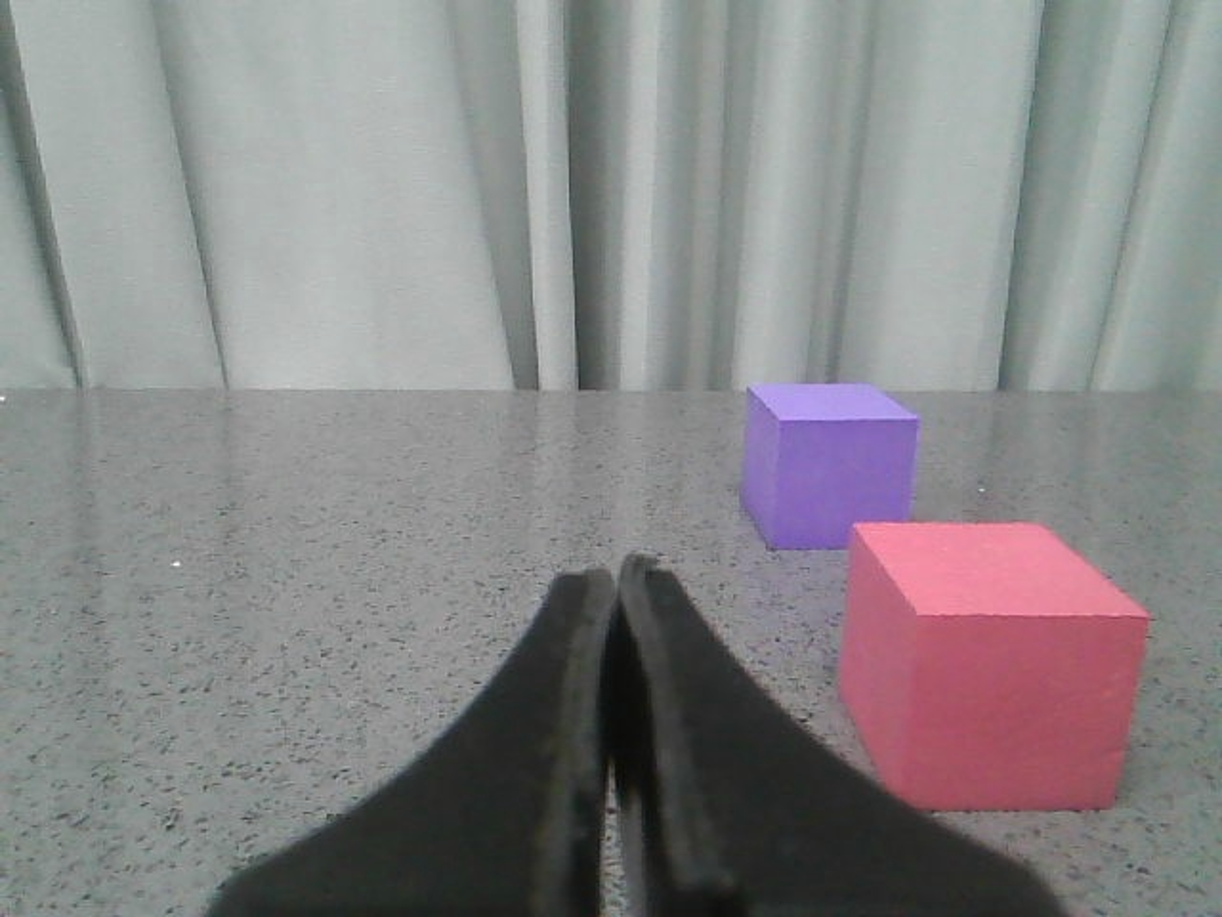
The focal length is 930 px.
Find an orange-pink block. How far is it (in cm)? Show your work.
Location: (990, 658)
Endpoints: (841, 666), (1138, 666)
Size in pixels = 1138 − 841 = 297 px
Real size ≈ 8.4 cm
Distance from the camera = focal length × real size / size in pixels = 930 × 8.4 / 297 = 26.3 cm
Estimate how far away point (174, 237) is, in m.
0.616
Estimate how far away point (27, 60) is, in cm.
56.7
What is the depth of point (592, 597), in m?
0.111
